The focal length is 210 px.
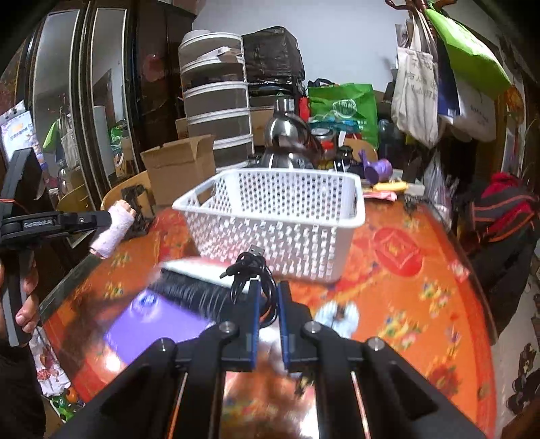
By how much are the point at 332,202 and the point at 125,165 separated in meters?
1.94

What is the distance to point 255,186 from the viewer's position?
19.08 inches

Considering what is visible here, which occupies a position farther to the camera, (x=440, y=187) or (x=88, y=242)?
(x=440, y=187)

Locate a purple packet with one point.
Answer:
[149, 321]

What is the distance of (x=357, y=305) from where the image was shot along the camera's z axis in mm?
277

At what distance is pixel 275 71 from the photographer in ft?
2.82

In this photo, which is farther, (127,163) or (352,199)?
(127,163)

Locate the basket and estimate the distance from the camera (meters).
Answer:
(280, 220), 0.260 meters

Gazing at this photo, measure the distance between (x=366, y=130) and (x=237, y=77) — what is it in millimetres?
733

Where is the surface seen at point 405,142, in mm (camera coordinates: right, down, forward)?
(776, -503, 893)

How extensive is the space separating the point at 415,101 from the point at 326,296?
2.638 ft

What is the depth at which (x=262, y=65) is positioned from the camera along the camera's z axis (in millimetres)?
856

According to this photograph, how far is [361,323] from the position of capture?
251mm

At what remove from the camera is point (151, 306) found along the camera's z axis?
0.689 feet

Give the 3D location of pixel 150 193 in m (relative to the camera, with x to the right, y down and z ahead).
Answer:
(-0.484, -0.159, 0.753)

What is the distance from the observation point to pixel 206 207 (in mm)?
423

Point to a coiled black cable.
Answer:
(251, 274)

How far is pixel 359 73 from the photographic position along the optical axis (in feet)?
3.27

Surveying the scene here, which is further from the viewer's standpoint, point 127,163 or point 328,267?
point 127,163

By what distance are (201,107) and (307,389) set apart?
77.2cm
